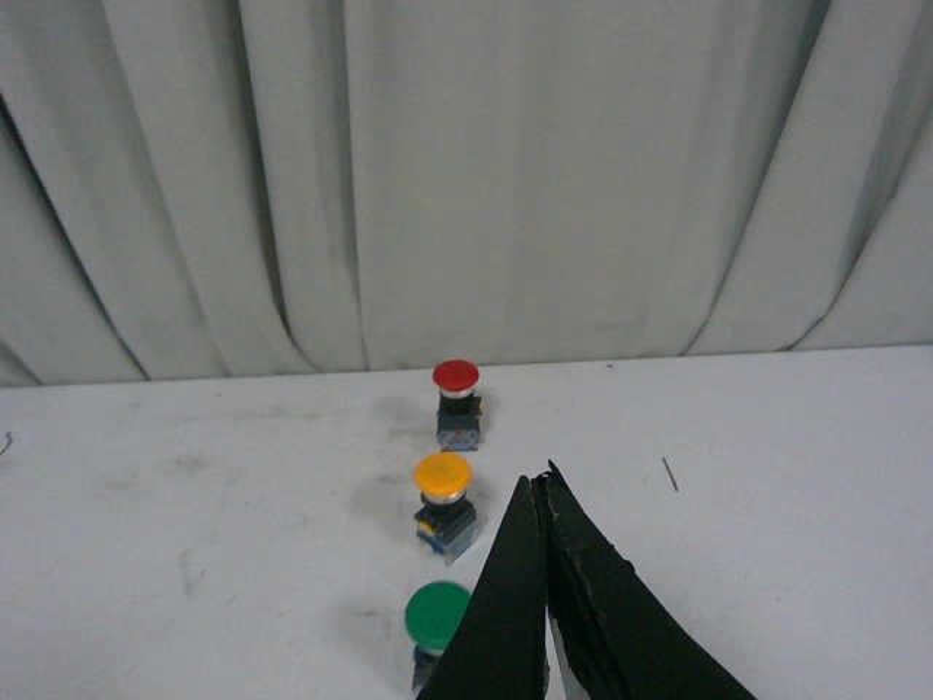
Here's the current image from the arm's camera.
**Question:** Determine the physical width of the yellow button near column 442, row 474.
**Answer:** 0.036m

**Question:** Say the depth of the red button near column 455, row 375.
**Answer:** 0.472m

**Question:** Give me the range from the camera to the yellow button near column 442, row 474.
**Answer:** 0.381m

